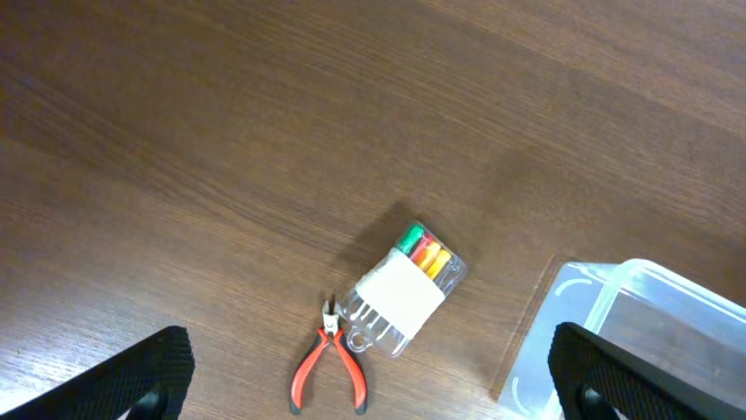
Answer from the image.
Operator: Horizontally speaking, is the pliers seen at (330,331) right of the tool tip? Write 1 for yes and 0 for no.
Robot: 0
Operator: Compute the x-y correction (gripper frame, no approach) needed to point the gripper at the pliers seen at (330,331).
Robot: left by 1.6 inches and down by 7.3 inches
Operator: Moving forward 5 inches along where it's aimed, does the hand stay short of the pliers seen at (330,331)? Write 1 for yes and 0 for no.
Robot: 1
